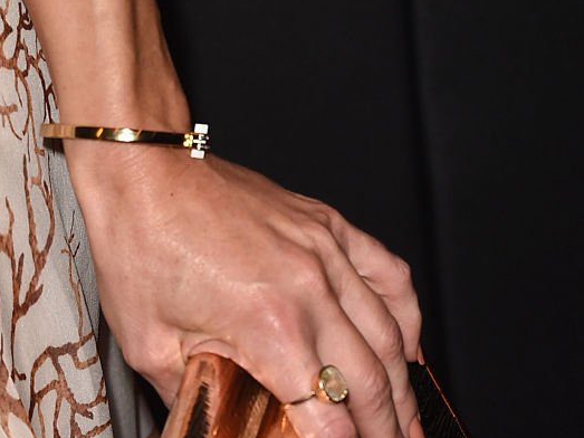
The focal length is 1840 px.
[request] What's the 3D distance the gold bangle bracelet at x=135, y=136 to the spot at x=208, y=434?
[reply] 13.4 cm
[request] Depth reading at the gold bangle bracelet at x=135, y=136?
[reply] 69.7 cm
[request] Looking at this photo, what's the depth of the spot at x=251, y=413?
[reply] 65.0 cm
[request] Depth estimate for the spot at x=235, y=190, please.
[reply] 69.5 cm
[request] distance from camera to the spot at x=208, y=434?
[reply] 62.6 cm
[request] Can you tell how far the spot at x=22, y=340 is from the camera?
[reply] 71.4 cm
